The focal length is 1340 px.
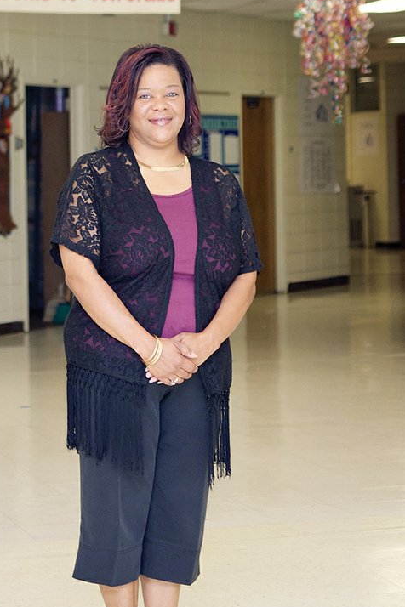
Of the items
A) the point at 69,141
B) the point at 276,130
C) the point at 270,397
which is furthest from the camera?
the point at 276,130

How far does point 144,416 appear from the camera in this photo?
3.12m

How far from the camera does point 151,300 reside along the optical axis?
3113 millimetres

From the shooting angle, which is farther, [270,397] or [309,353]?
[309,353]

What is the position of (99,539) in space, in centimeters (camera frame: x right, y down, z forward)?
(-24, 56, 317)

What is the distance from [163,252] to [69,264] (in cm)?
22

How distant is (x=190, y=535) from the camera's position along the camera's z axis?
323 centimetres

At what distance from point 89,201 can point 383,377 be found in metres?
5.76

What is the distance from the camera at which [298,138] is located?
15.1 metres

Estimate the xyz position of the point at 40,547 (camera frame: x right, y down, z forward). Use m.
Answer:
(-0.57, 0.85, 4.68)

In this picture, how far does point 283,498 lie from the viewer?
17.7ft

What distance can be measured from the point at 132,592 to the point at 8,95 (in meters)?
8.49

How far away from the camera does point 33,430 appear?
6.99 m

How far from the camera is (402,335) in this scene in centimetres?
1092

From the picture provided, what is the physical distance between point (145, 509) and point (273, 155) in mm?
11862

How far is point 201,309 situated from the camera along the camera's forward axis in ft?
10.4

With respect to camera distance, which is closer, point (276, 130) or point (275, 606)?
point (275, 606)

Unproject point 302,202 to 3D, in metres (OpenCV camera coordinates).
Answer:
(1.13, -1.14, 15.18)

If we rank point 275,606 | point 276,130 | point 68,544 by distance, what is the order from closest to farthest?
point 275,606, point 68,544, point 276,130

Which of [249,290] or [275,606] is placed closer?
[249,290]

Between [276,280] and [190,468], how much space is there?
38.4 ft

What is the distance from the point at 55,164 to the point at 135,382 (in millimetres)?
9584

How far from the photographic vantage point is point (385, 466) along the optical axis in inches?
234
